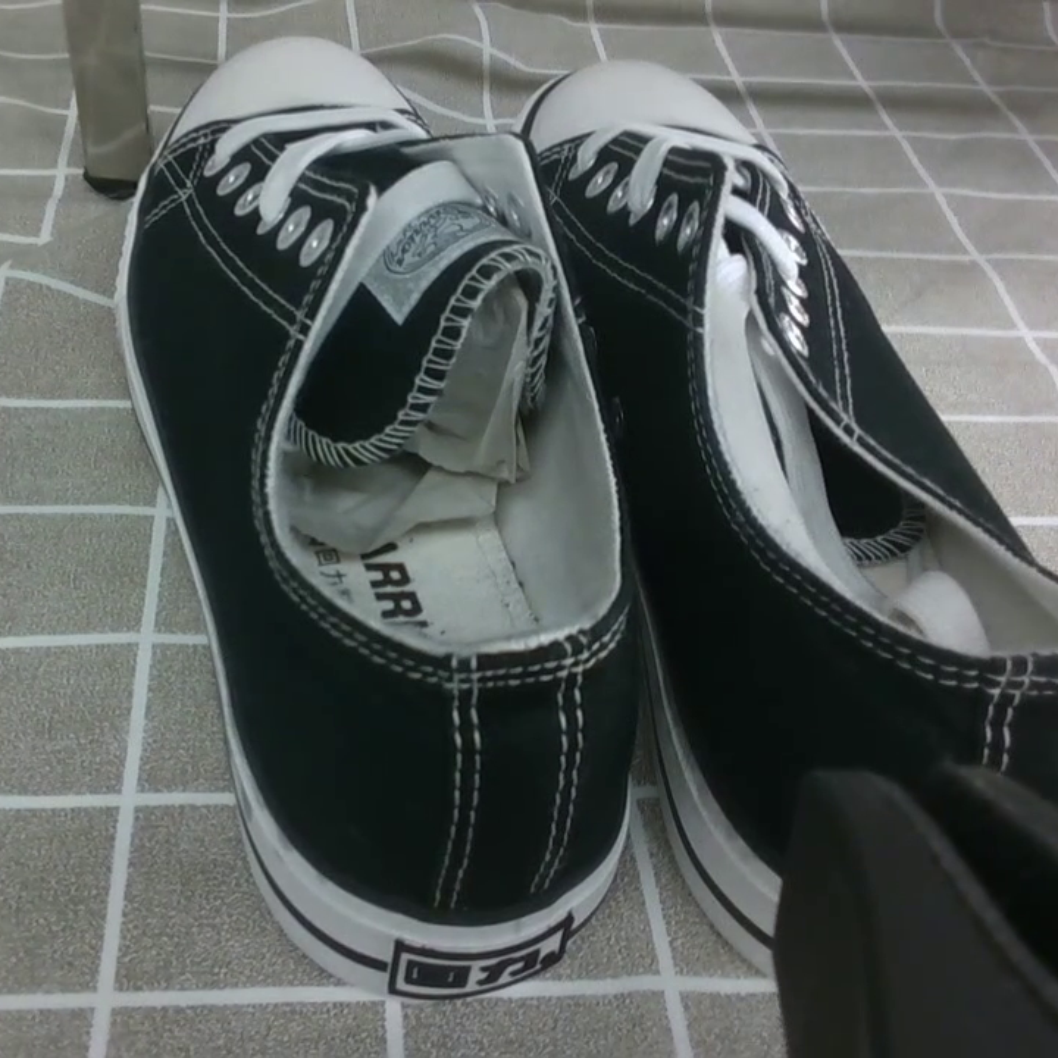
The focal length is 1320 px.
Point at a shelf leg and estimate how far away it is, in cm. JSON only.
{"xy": [105, 88], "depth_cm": 38.0}
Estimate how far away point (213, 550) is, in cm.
23.5
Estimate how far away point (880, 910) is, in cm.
9.4
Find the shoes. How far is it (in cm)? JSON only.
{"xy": [410, 764], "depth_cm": 18.6}
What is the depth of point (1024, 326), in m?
0.380
